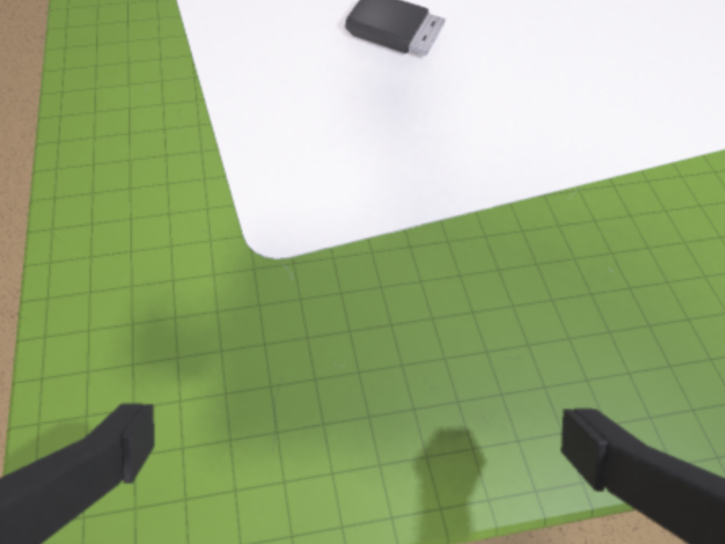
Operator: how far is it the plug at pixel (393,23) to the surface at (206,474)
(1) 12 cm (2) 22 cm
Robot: 2
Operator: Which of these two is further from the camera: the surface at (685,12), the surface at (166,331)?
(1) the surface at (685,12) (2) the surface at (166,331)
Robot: 1
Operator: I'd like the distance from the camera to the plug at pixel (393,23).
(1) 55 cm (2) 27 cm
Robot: 2
